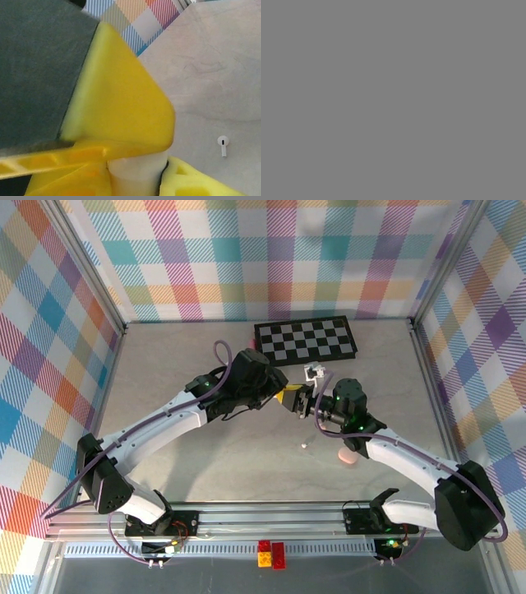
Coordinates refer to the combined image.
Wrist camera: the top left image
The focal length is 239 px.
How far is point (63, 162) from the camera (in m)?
0.06
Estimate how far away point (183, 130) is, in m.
0.42
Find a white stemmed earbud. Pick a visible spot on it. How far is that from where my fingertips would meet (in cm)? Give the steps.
Where the fingertips would meet: pixel (134, 174), depth ≈ 9.3 cm
White stemmed earbud: pixel (222, 145), depth ≈ 34.7 cm
Forward = object depth − fingertip depth = 34.7 − 9.3 = 25.4 cm
Right of the fingertips ≈ 13.3 cm
Down from the fingertips ≈ 5.4 cm
Distance = √(forward² + right² + down²) = √(25.4² + 13.3² + 5.4²) = 29.2 cm
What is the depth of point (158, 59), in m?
0.66
